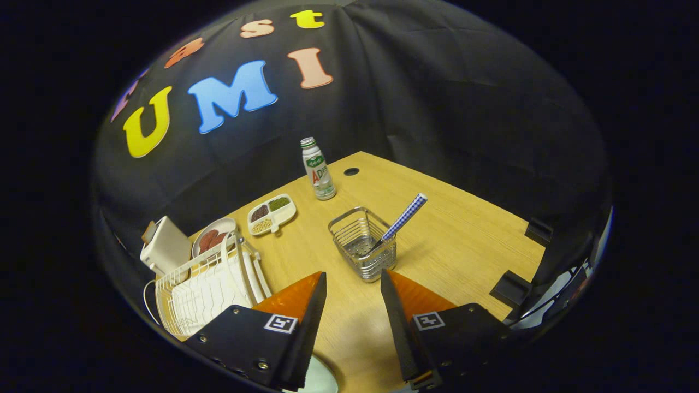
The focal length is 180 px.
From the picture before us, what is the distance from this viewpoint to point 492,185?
60.1 cm

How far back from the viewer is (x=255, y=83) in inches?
19.41

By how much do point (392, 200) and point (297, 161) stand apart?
1.720 ft

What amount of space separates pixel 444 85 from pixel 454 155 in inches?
15.07

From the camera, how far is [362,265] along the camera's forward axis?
239 millimetres

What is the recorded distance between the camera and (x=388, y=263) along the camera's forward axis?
0.856ft

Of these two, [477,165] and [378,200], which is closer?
[378,200]

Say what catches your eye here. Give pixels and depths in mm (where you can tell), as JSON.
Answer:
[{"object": "small silver wire basket", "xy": [363, 245]}, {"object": "blue-and-white checked handle", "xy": [403, 218], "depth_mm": 212}, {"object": "white wire dish rack", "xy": [205, 289]}, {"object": "pale wooden counter", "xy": [464, 240], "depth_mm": 278}, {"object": "pale round plate", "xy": [320, 380]}]

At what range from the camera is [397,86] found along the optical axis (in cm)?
68.8

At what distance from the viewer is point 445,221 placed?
33.2 cm

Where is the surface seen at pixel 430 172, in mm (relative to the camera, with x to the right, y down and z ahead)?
(393, -185, 847)

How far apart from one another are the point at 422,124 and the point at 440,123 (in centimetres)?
9.8

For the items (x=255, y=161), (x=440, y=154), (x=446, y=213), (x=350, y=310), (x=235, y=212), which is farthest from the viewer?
(x=440, y=154)

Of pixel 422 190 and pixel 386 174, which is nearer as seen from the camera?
pixel 422 190

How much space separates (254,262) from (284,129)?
627 mm

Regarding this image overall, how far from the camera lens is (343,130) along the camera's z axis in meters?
0.828

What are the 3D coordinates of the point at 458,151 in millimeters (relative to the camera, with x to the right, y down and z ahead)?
(466, -267, 670)

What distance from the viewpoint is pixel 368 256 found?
0.220 metres
